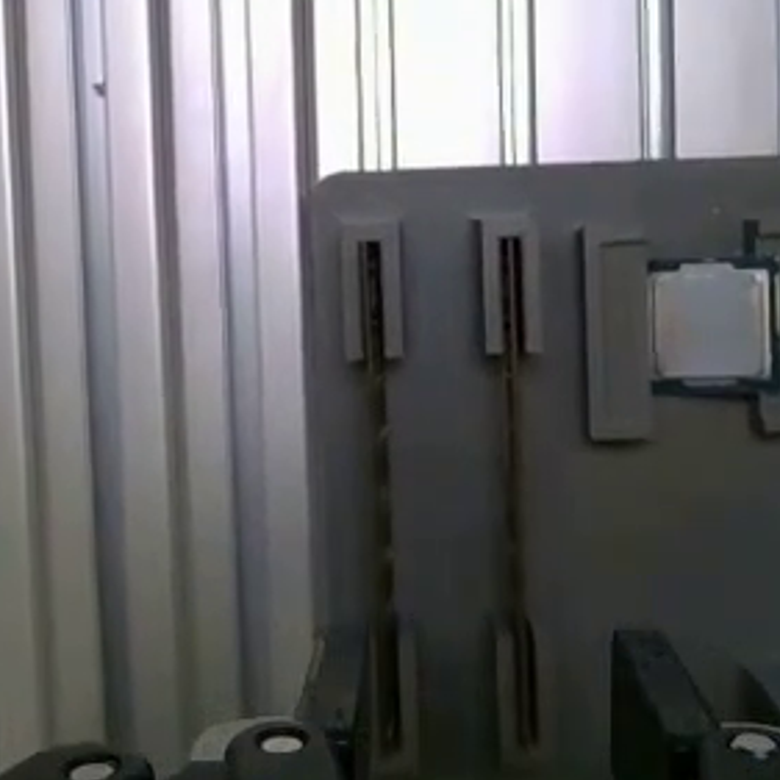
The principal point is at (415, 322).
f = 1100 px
1. Provide the 3D position vector of the square silver processor chip in the camera's frame, axes x right, y up, z forward, in m.
(0.078, 0.004, 0.294)
